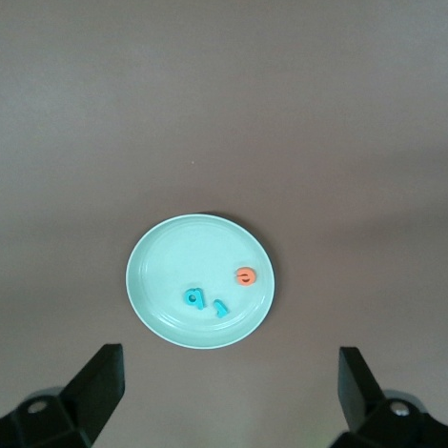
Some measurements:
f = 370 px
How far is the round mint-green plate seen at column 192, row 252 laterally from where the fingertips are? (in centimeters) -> left: 7.6 cm
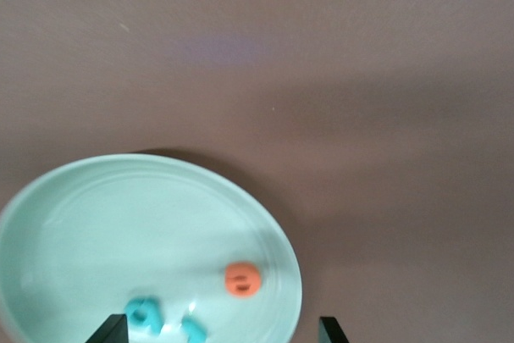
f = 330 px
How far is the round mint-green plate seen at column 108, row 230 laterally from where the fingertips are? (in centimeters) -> left: 8.0 cm
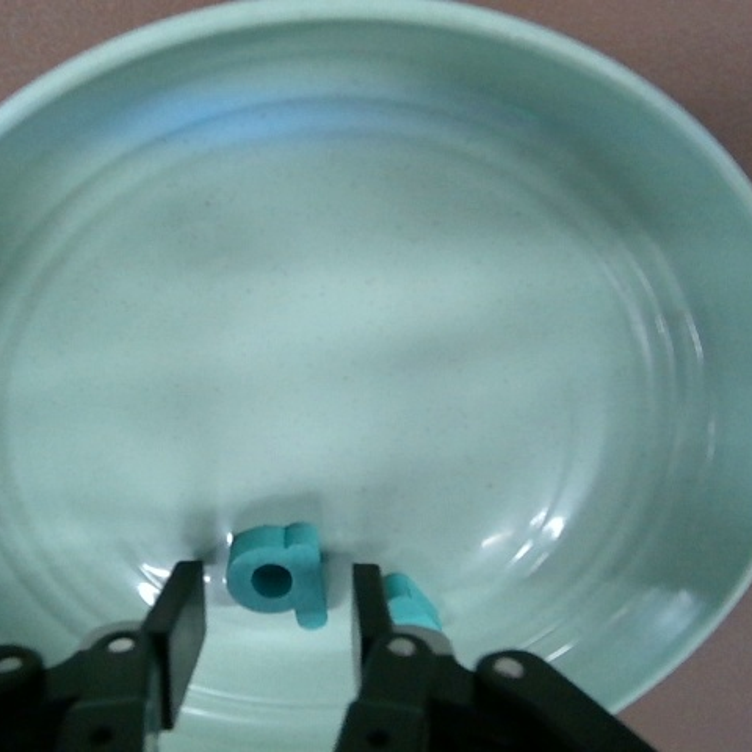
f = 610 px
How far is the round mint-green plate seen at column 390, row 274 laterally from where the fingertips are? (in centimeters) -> right: 2.5 cm
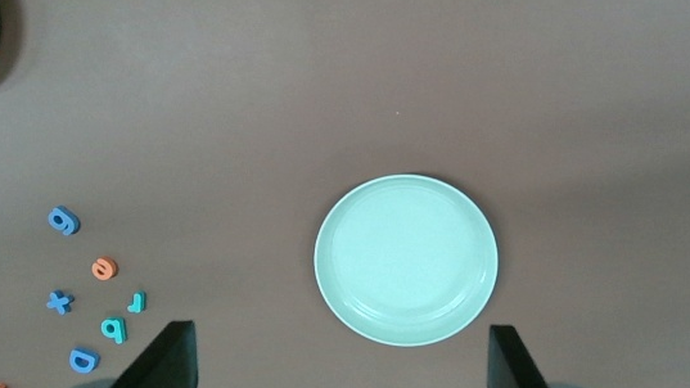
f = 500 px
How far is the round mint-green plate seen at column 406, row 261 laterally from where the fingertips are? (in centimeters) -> right: 4.5 cm
